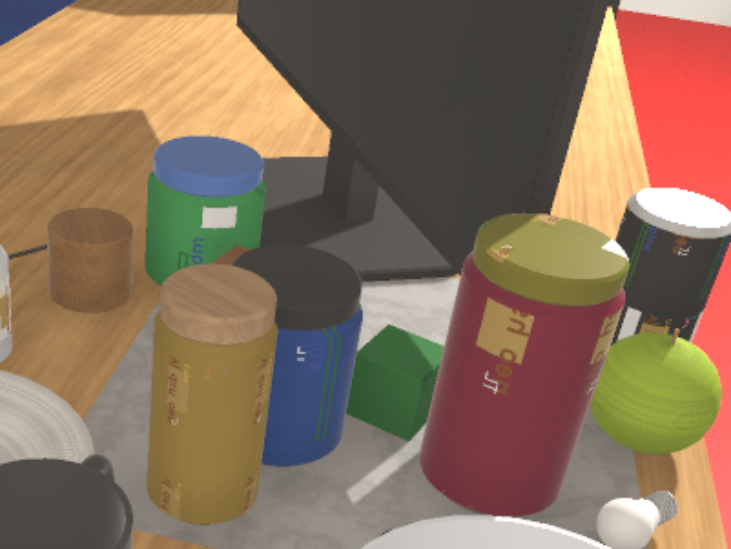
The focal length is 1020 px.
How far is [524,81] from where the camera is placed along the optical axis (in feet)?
1.877

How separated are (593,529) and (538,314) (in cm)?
14.5

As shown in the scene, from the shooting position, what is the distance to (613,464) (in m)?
0.625

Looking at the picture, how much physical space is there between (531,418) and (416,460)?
0.316 ft

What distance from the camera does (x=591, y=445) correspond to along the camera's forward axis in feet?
2.094

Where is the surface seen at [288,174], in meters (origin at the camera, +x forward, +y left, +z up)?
(0.918, 0.068, 0.088)

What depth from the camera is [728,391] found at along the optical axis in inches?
81.27

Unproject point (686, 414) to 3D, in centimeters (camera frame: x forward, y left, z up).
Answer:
(60.2, -18.2, -8.1)

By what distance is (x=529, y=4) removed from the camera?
56.5 centimetres

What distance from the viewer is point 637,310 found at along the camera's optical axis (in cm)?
67.3

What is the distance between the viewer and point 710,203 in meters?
0.682

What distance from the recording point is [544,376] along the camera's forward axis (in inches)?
20.24

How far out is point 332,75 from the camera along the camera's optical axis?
0.829 meters

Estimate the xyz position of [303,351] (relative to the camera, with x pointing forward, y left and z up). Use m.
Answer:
(0.530, 0.032, -0.040)
